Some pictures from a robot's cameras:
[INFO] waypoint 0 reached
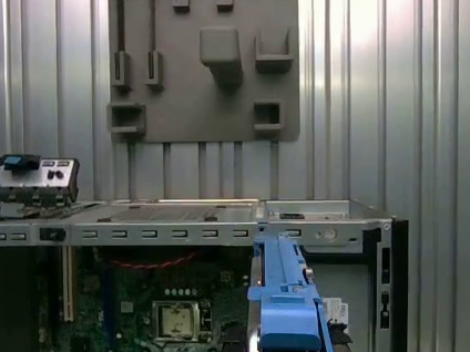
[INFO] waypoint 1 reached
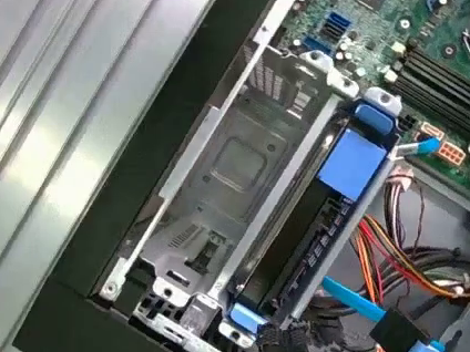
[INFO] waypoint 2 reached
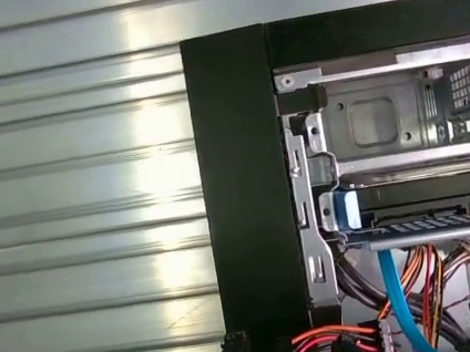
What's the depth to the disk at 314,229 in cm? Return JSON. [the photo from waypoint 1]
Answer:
{"answer_cm": 19.8}
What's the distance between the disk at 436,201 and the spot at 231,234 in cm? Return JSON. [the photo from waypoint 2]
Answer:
{"answer_cm": 9.2}
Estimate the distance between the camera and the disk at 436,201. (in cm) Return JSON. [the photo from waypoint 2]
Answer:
{"answer_cm": 19.0}
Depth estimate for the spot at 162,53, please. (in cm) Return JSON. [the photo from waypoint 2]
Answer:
{"answer_cm": 35.8}
